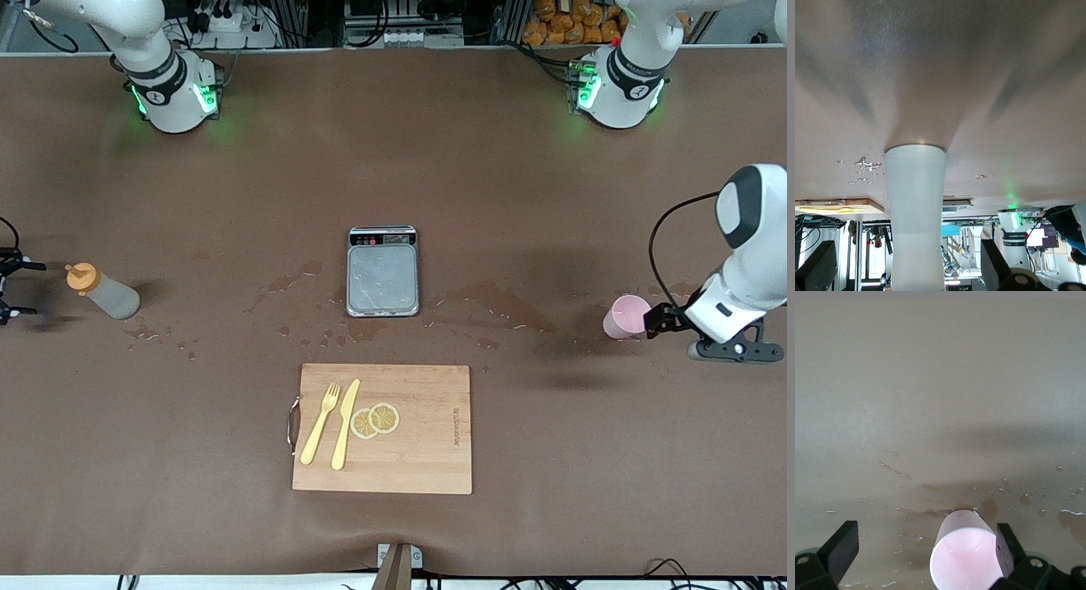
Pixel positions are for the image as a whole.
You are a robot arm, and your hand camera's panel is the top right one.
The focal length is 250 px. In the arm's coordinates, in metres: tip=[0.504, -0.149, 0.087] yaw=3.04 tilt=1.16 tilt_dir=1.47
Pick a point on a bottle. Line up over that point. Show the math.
Bottle: pixel (914, 215)
Where the gripper would land: (909, 116)
Offset right in the picture ≈ 0.001 m
Offset up in the picture ≈ -0.069 m
Picture right, in the arm's axes = (cos(yaw), sin(yaw)) = (cos(3.04), sin(3.04)) = (-0.995, 0.101)
Picture up, in the arm's axes = (-sin(yaw), cos(yaw)) = (-0.101, -0.995)
Move = offset right · picture right + offset up · picture up = 0.001 · (-0.995, 0.101) + (-0.069) · (-0.101, -0.995) = (0.006, 0.069) m
Goal = tip + move = (0.504, -0.149) + (0.006, 0.069) = (0.510, -0.080) m
Distance to move = √(0.006² + 0.069²) = 0.069 m
Lined up already (within 0.02 m)? 0.069 ≥ 0.02, so no
